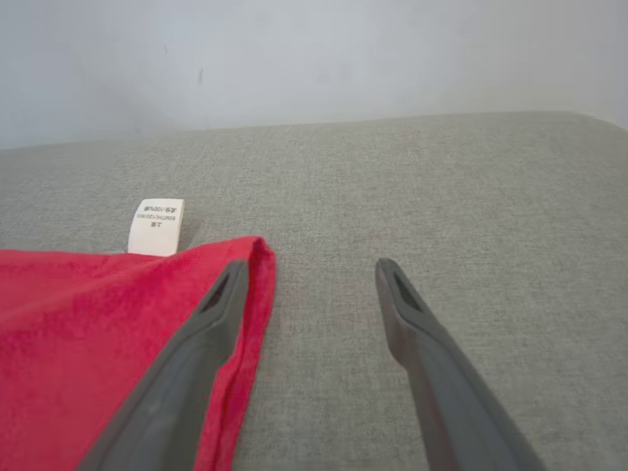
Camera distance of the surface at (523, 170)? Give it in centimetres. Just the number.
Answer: 20.2
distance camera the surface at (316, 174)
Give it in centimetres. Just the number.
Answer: 21.2
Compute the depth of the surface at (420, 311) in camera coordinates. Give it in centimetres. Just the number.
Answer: 8.2
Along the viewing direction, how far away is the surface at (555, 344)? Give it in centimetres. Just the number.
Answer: 12.1
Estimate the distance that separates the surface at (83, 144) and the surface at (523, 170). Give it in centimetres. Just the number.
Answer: 35.8
